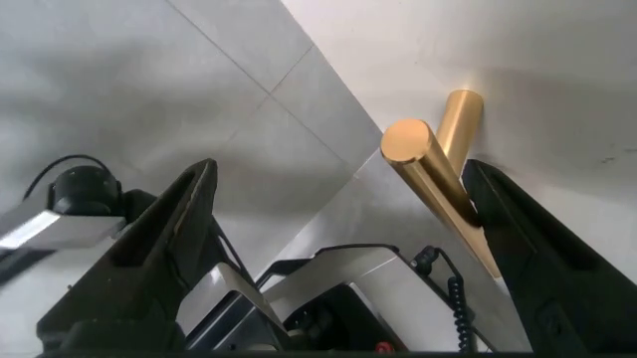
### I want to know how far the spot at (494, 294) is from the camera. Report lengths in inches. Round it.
27

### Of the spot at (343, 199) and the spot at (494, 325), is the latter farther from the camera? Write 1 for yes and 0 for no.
0

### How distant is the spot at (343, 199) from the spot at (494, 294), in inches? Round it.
18

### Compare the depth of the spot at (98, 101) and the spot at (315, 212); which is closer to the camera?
spot at (98, 101)

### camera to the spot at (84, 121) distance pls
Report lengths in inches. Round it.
22

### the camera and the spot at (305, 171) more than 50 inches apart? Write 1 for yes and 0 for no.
0

